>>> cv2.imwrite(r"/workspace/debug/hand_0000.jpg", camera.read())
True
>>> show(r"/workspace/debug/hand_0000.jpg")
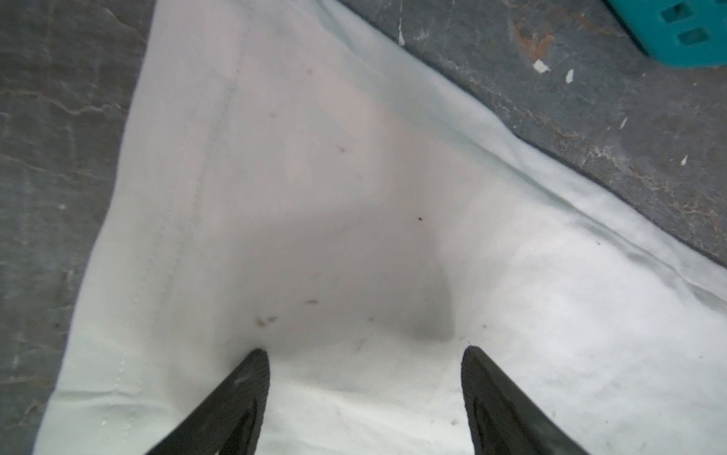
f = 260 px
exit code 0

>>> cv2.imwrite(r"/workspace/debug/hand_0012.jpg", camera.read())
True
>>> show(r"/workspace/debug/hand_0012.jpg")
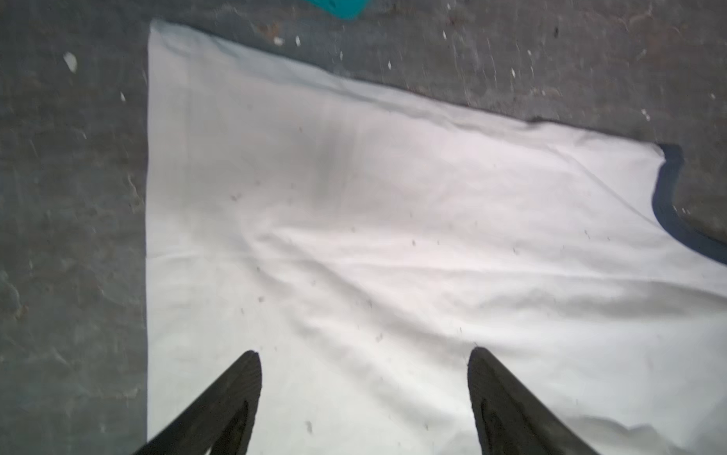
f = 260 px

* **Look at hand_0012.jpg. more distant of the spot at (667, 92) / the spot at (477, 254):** spot at (667, 92)
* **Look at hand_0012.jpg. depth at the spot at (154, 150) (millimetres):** 175
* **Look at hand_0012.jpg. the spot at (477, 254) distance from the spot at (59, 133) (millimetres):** 305
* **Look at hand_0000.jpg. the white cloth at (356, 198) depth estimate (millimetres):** 97
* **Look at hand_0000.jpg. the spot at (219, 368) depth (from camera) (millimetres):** 96
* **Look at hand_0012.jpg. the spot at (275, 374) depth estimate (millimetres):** 192
